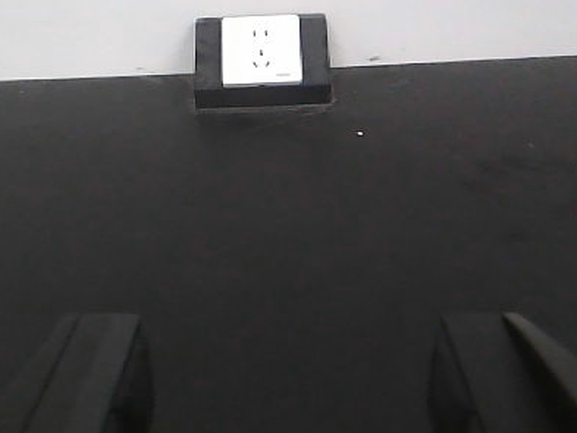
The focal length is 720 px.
What distance is point (11, 103) from the camera at?
~799 mm
What distance is the bare black table at (303, 212) from the camera at?
~624 mm
What distance is point (207, 316) from the camera at?
~532 mm
What distance is point (172, 313) from the camera at?
~535 mm
What distance is point (527, 188) from the camera at?
~639 mm
